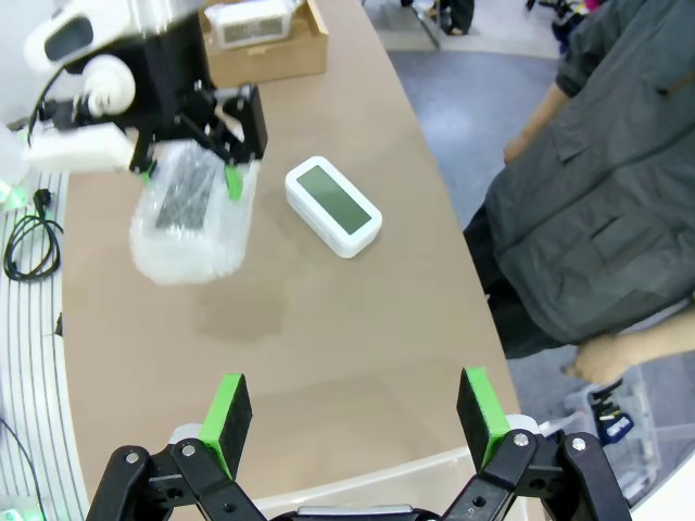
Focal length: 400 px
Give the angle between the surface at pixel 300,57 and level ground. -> 88°
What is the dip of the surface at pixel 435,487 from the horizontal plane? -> 1°
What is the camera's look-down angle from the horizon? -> 68°
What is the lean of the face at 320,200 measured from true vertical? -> 89°
